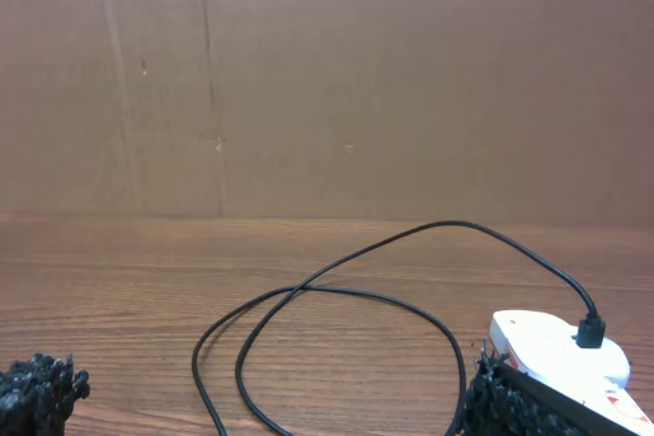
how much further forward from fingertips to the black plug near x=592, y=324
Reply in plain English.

About 0.15 metres, forward only.

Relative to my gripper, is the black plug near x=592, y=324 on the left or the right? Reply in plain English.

The black plug near x=592, y=324? right.

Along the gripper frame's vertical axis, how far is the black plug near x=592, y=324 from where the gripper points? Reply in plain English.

It's 0.10 metres down in the gripper's frame.

